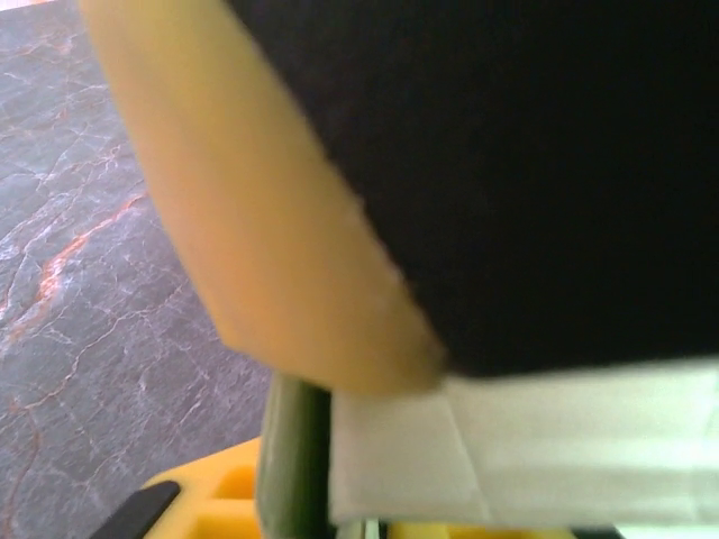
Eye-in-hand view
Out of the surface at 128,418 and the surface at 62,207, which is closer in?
the surface at 128,418

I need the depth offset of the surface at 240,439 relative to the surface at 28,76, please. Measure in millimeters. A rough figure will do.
-129 mm

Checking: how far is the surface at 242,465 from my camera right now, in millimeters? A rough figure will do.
71 mm

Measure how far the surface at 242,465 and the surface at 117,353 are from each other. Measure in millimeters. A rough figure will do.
100 mm

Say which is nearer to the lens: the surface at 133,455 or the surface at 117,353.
the surface at 133,455

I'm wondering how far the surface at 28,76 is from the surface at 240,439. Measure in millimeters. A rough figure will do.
264 mm

